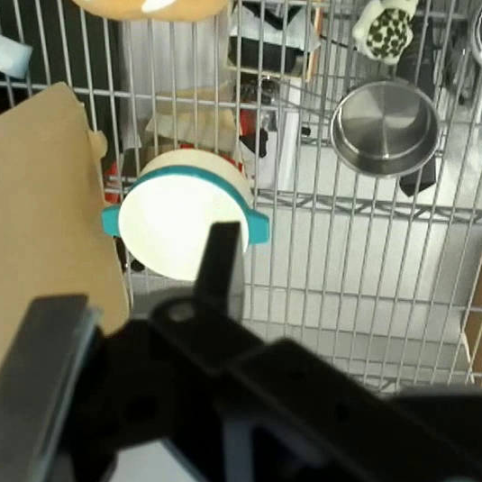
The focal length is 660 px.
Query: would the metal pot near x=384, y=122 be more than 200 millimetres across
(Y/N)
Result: N.
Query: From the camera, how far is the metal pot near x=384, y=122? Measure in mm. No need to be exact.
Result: 610
